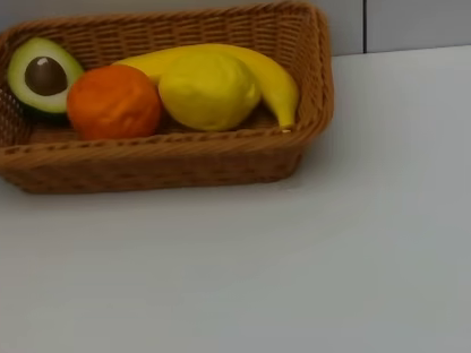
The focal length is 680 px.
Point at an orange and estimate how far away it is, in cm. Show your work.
Pixel: (113, 102)
Endpoints: (67, 103), (159, 100)
Span in the image = √((159 − 67)² + (103 − 100)²) = 92 px
True span ≈ 7.3 cm
Depth = focal length × true span / span in the image = 680 × 7.3 / 92 = 54.0 cm
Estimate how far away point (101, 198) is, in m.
0.561
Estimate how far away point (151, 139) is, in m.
0.501
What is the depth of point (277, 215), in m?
0.530
